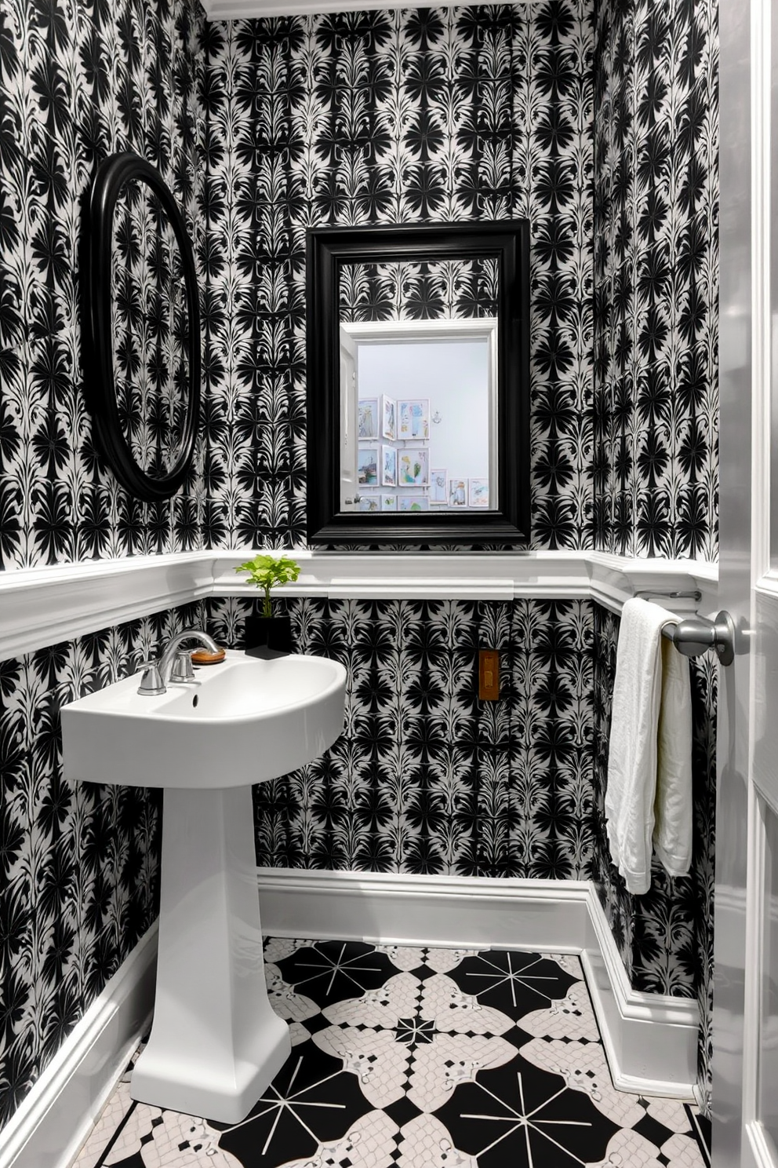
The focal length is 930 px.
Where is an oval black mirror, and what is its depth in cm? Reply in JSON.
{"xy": [140, 327], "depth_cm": 209.0}
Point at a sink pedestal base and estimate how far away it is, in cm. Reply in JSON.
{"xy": [210, 965], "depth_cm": 187.7}
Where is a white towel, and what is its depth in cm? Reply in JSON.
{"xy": [648, 751], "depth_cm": 167.5}
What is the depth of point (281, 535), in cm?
251.6
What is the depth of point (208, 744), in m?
1.663
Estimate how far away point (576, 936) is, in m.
2.416
